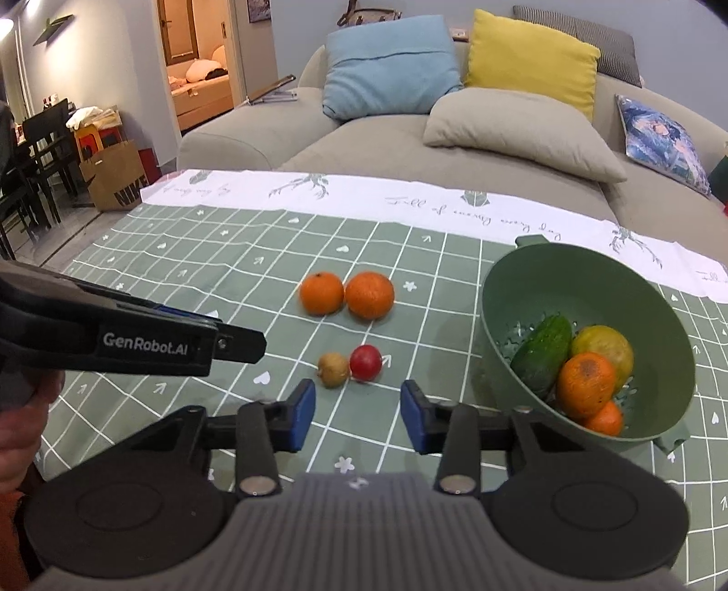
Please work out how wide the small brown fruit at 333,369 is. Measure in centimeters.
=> approx. 2.7 centimeters
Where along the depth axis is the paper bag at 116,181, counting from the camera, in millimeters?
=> approx. 1432 millimeters
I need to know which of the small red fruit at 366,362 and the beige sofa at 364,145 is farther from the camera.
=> the beige sofa
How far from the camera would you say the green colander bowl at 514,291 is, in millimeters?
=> approx. 276 millimeters
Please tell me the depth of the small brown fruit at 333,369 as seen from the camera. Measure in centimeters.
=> approx. 26.2 centimeters
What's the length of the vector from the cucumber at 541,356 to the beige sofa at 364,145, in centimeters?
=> approx. 63.7 centimeters
